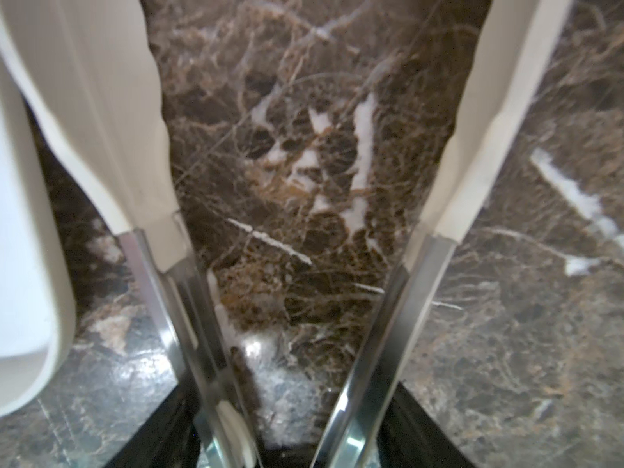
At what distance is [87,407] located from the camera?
0.092 m

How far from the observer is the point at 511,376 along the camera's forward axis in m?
0.106

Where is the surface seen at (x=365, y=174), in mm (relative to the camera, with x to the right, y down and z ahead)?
(16, -17, 83)

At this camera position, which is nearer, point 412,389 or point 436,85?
point 436,85

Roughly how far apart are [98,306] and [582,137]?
163 mm

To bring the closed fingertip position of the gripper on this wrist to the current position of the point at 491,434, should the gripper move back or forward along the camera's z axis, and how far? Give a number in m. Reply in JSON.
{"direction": "forward", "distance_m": 0.018}

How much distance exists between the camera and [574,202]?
0.092 meters

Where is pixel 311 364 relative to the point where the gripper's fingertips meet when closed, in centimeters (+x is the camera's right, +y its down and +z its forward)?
(0.9, -0.5, 0.2)

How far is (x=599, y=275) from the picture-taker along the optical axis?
9.9cm

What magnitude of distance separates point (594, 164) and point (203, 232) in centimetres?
12.5

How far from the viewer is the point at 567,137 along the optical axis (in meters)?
0.087

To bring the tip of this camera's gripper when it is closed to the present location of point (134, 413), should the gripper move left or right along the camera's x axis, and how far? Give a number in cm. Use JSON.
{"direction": "left", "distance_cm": 5.8}

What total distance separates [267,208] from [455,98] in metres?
0.064

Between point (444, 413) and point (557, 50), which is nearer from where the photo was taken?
point (557, 50)

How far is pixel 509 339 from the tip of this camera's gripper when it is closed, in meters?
0.082

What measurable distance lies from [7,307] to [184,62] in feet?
0.305

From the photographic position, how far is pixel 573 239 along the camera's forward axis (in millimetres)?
95

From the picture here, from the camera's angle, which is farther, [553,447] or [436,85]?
[553,447]

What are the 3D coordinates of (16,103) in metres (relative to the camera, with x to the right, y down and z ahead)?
(-0.075, -0.031, 0.060)

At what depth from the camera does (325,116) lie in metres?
0.078

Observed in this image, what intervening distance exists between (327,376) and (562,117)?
10.9 centimetres

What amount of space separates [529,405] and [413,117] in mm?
113

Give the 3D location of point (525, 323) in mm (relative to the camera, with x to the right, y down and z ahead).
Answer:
(76, 30, 101)

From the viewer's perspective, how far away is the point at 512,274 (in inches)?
3.78

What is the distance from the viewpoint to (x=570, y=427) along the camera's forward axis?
0.376 feet
